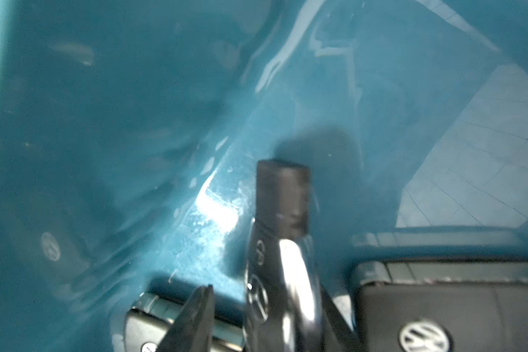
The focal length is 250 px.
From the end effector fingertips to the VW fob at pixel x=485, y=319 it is 2.8 in.
